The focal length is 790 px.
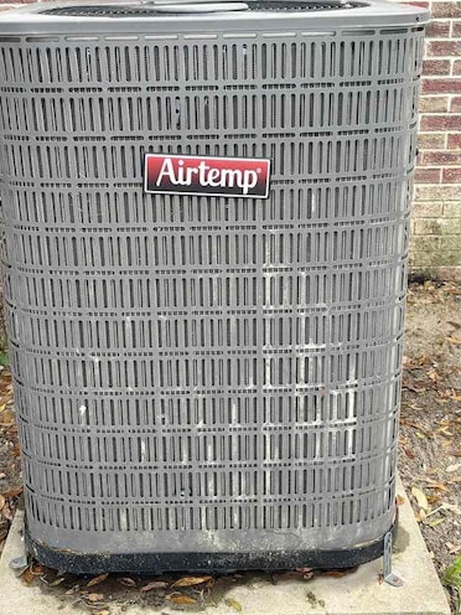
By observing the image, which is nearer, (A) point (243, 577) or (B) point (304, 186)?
(B) point (304, 186)

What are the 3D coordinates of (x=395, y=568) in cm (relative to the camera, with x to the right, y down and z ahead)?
(45, 70, 223)

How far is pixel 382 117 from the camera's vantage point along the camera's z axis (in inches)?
67.8

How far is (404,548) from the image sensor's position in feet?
7.57

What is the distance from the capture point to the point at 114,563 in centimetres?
210

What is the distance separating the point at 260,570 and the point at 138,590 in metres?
0.33

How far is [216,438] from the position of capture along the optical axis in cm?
197

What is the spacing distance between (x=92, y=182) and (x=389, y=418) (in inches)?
37.2

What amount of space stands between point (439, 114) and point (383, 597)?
2664 millimetres

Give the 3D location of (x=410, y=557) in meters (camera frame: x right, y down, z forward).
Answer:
(0.50, 0.69, 2.27)

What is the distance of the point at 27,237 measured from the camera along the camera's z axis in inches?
71.1

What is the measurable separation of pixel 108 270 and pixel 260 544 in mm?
820

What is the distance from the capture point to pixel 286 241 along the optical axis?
180 cm

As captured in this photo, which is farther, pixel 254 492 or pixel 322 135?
pixel 254 492

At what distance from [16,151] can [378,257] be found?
0.86 metres

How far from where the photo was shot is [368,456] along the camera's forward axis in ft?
6.63

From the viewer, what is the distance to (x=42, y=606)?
2114mm

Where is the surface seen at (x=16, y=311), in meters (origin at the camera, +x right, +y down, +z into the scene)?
(-0.51, 0.01, 1.89)

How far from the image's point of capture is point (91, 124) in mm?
1692

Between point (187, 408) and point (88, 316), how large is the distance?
0.33 meters

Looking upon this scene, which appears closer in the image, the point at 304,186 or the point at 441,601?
the point at 304,186
